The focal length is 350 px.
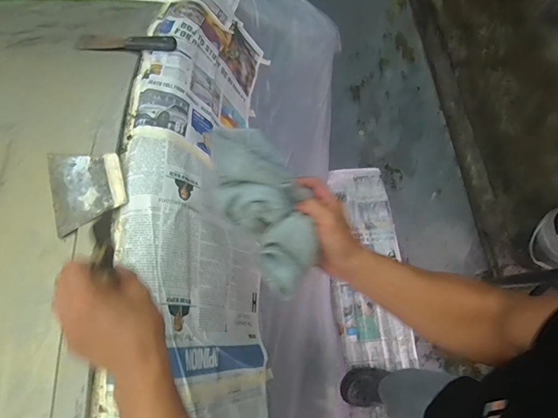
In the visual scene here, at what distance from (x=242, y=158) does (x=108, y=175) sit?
238 millimetres

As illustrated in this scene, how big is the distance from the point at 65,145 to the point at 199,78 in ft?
0.917

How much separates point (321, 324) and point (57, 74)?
2.858 ft

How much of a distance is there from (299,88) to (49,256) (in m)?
0.831

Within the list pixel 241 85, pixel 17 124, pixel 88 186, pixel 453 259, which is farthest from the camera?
pixel 453 259

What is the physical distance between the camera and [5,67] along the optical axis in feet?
2.084

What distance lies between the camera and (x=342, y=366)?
1.273m

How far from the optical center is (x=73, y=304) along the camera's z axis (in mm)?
320

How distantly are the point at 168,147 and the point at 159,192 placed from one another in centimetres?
8.5

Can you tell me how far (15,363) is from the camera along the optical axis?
0.433m

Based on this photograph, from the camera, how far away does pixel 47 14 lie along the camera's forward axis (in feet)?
2.434

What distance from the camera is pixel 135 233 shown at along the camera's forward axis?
0.502m

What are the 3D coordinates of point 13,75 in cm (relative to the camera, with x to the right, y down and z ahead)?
(-47.7, -24.0, 62.6)

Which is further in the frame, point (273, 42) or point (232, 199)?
point (273, 42)

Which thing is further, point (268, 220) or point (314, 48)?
point (314, 48)

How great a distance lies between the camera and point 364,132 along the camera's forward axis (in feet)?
7.706

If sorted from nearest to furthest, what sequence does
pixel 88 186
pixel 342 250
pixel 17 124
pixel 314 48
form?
pixel 342 250, pixel 88 186, pixel 17 124, pixel 314 48

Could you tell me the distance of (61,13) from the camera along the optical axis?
74.2 centimetres

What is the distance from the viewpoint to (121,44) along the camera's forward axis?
2.225 ft

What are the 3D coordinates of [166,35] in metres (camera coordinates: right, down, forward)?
(-0.219, -0.338, 0.679)

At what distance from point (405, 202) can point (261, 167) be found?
2040 mm

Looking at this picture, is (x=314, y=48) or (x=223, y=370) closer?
(x=223, y=370)

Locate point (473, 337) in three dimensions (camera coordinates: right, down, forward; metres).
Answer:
(0.225, 0.149, 0.404)
